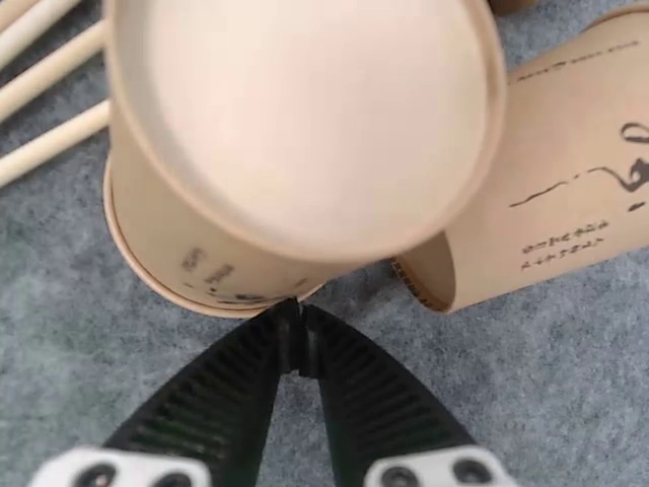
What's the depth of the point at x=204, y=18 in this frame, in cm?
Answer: It's roughly 5.9 centimetres from the lens.
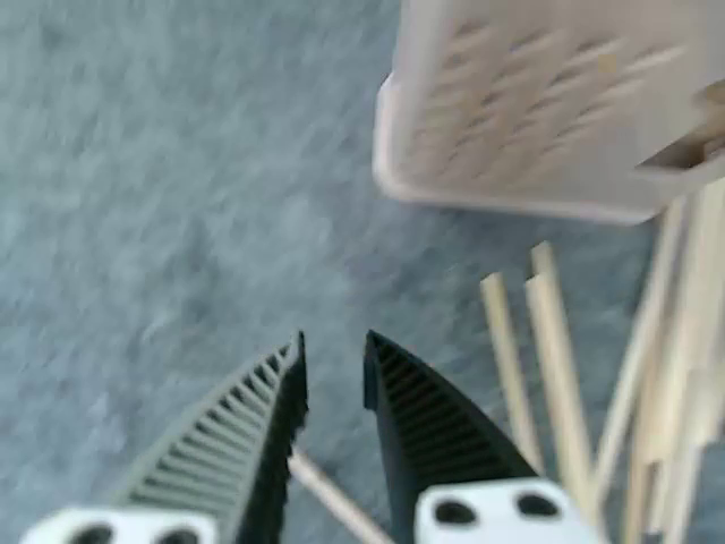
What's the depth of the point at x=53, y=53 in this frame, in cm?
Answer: It's roughly 25.6 centimetres from the lens.
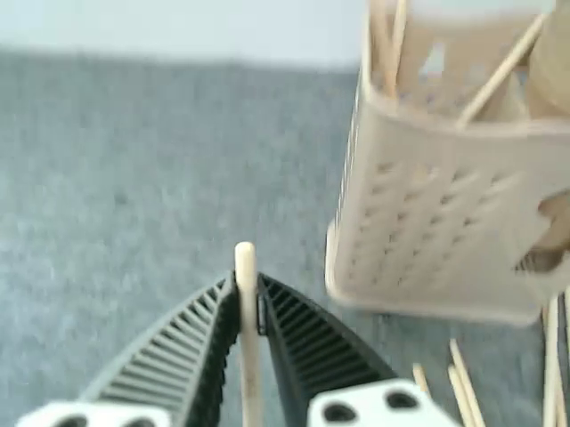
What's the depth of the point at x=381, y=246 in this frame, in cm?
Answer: It's roughly 21.2 centimetres from the lens.
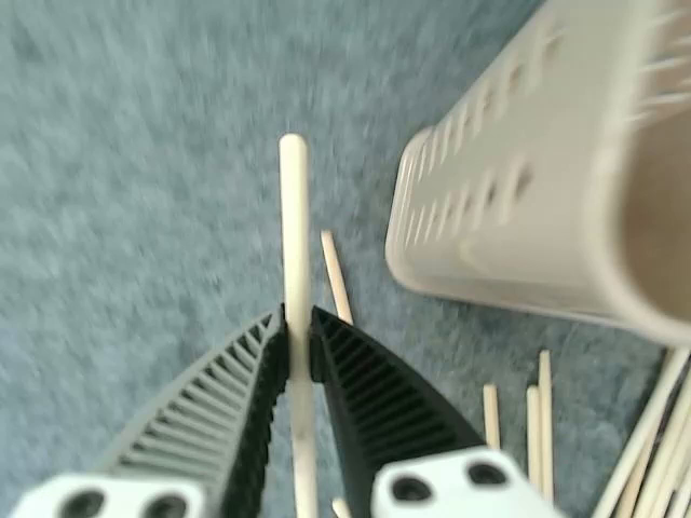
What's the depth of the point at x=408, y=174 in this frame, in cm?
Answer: It's roughly 20.5 centimetres from the lens.
